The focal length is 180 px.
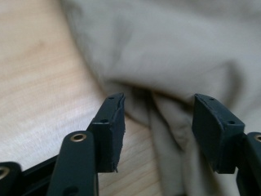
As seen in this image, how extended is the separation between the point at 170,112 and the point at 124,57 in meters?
0.061

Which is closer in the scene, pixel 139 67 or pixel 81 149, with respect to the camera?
pixel 81 149

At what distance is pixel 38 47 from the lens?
166 mm

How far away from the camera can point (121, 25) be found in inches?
6.97

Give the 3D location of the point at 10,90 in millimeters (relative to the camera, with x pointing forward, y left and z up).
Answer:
(142, 92, 6)

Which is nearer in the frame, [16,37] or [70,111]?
[70,111]

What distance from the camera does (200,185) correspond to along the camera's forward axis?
0.093m

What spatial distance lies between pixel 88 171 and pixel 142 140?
8.2 cm

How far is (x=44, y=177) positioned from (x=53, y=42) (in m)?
0.139

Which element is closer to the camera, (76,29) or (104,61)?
(104,61)

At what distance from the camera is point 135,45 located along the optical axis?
0.164 m

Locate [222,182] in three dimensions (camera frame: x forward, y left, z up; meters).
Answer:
(0.093, -0.051, -0.046)

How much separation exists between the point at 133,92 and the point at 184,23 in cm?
11.0

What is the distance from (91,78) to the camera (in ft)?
0.504

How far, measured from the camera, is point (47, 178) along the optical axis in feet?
0.215

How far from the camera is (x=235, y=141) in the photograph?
70mm

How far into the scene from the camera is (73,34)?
17.8 cm

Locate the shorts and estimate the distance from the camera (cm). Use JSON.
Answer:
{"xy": [214, 49], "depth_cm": 17.3}
